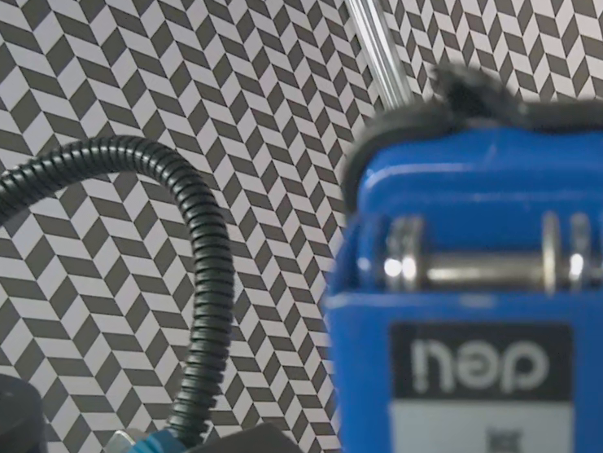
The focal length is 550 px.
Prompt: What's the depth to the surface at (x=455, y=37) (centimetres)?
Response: Roughly 68.1 cm from the viewpoint.

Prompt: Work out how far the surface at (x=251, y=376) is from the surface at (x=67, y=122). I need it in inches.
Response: About 11.9 in.

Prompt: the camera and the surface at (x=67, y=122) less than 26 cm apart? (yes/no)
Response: no

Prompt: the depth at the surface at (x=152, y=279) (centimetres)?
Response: Depth: 64.7 cm.

